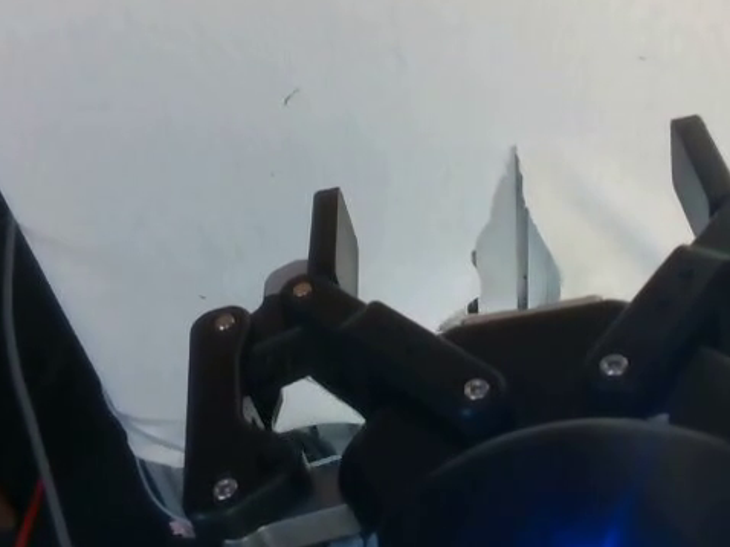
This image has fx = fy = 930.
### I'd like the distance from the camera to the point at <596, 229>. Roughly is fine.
68 centimetres

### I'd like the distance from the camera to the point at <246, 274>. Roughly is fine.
73 centimetres

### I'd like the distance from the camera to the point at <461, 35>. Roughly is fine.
58 centimetres

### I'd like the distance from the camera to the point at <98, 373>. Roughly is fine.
84 centimetres

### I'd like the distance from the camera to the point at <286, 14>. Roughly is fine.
58 centimetres

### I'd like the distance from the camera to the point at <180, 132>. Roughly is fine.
64 centimetres

